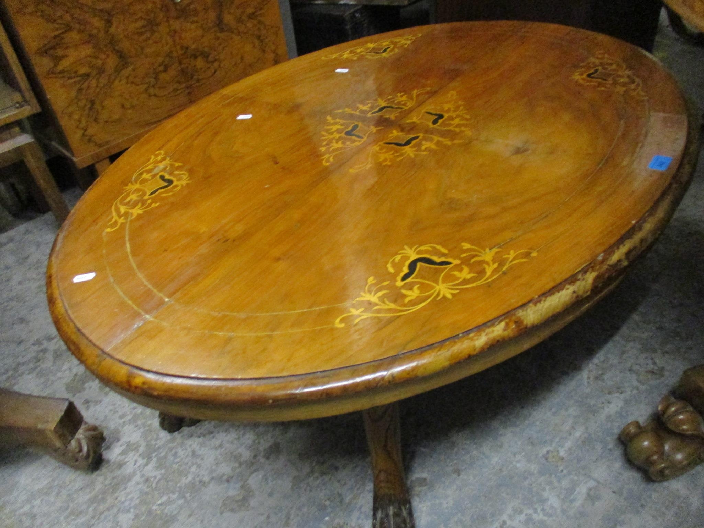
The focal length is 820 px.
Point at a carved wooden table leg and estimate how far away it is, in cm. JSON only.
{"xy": [175, 422], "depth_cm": 147.7}
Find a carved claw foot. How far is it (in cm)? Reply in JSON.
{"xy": [81, 448], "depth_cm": 142.5}
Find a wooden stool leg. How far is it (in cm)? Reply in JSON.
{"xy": [44, 179], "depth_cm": 184.2}
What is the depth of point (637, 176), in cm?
114.6
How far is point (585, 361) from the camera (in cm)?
149.6
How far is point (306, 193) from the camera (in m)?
1.232
